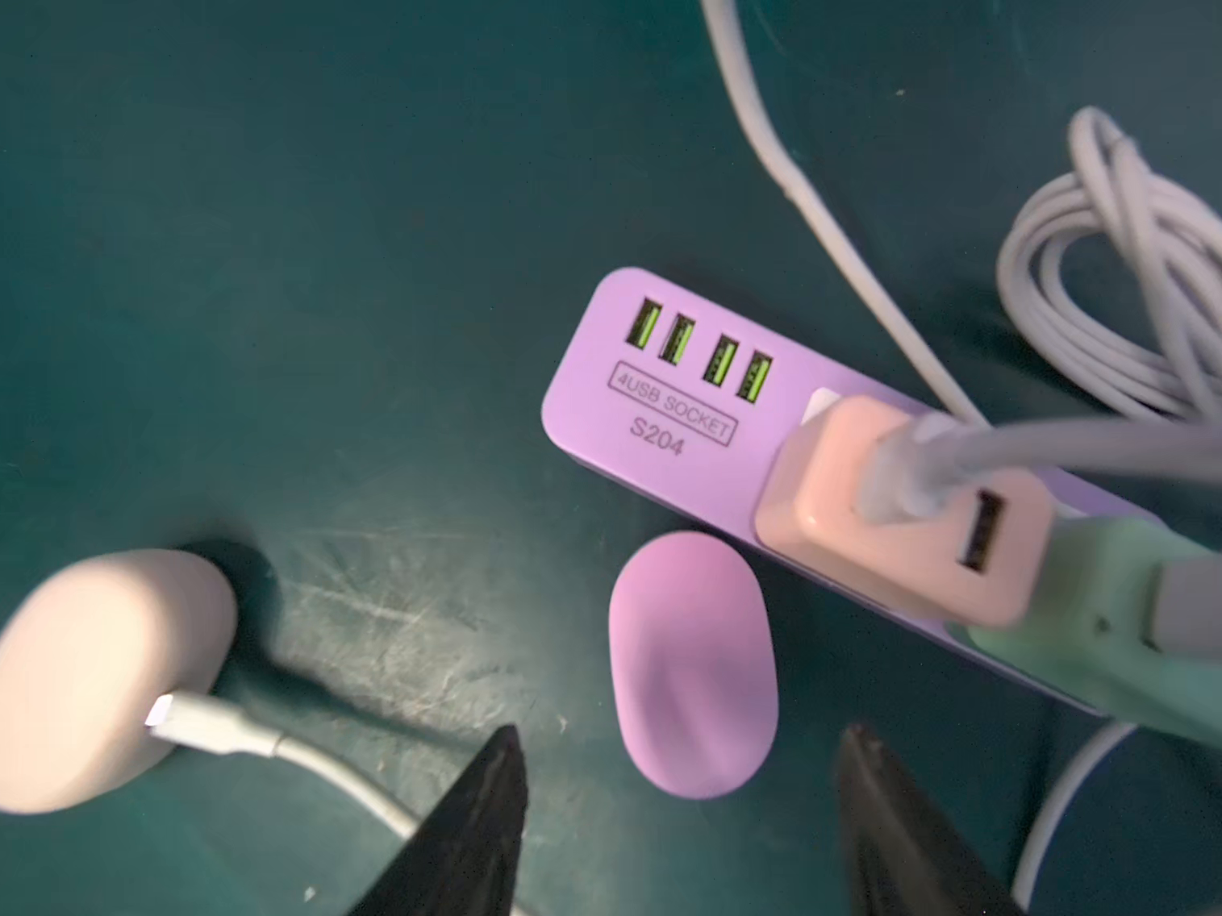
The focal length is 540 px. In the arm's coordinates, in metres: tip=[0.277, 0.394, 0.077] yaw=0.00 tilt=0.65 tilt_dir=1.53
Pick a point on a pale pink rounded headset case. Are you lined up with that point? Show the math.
Pale pink rounded headset case: at (81, 671)
Where the gripper would land if it went straight down: (669, 707)
Offset right in the image ≈ -0.140 m
Offset up in the image ≈ 0.006 m
Image right, in the arm's axes = (cos(yaw), sin(yaw)) = (cos(0.00), sin(0.00)) = (1.000, 0.000)
Image up, in the arm's axes = (-sin(yaw), cos(yaw)) = (0.000, 1.000)
Move = offset right × image right + offset up × image up = -0.140 × (1.000, 0.000) + 0.006 × (0.000, 1.000) = (-0.140, 0.006) m
New position = tip + move = (0.277, 0.394) + (-0.140, 0.006) = (0.137, 0.400) m
Length of the move = √((-0.140)² + 0.006²) = 0.140 m
Lined up (within 0.02 m)? 0.140 ≥ 0.02, so no
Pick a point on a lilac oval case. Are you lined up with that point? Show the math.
Lilac oval case: at (691, 653)
Where the gripper would land if it went straight down: (669, 707)
Offset right in the image ≈ 0.005 m
Offset up in the image ≈ 0.012 m
Image right, in the arm's axes = (cos(yaw), sin(yaw)) = (cos(0.00), sin(0.00)) = (1.000, 0.000)
Image up, in the arm's axes = (-sin(yaw), cos(yaw)) = (0.000, 1.000)
Move = offset right × image right + offset up × image up = 0.005 × (1.000, 0.000) + 0.012 × (0.000, 1.000) = (0.005, 0.012) m
New position = tip + move = (0.277, 0.394) + (0.005, 0.012) = (0.282, 0.406) m
Length of the move = √(0.005² + 0.012²) = 0.013 m
Lined up (within 0.02 m)? 0.013 < 0.02, so yes
